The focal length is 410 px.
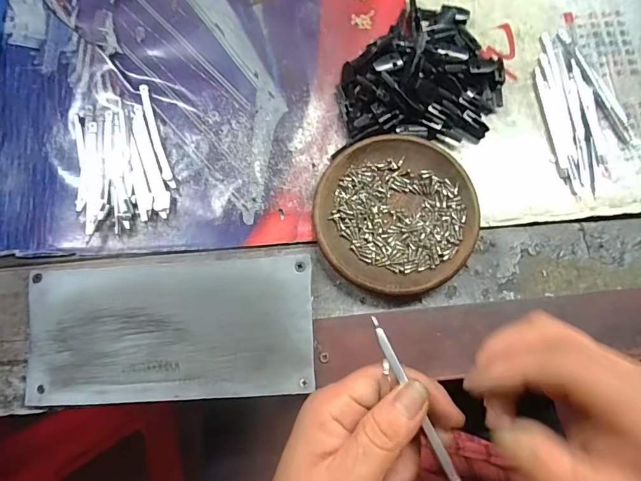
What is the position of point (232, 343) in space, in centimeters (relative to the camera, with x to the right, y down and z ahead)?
(-6.1, 7.1, 28.4)

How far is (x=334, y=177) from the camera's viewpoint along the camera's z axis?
30.1cm

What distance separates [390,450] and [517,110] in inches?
10.57

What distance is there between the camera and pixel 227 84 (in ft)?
1.08

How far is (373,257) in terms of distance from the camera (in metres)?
0.29

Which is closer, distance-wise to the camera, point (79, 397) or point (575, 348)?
point (575, 348)

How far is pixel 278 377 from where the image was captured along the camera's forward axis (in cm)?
28.0

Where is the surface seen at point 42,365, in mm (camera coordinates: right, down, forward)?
(-192, 87, 283)

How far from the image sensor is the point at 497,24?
337 millimetres

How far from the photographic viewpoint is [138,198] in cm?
30.8

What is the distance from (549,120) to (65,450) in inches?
25.80

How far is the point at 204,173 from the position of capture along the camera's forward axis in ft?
1.04

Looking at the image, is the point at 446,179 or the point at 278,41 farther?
the point at 278,41

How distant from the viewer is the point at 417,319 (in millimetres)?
292

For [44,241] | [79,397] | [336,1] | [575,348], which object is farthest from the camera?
[336,1]

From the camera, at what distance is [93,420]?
574mm

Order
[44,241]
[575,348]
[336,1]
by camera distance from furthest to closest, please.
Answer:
[336,1], [44,241], [575,348]

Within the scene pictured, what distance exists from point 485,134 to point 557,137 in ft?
0.17

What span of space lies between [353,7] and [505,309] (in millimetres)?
270

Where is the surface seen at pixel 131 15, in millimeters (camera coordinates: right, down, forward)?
(-158, -189, 343)

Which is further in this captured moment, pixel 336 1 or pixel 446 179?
pixel 336 1

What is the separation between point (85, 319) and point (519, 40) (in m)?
0.40

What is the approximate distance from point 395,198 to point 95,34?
0.927ft
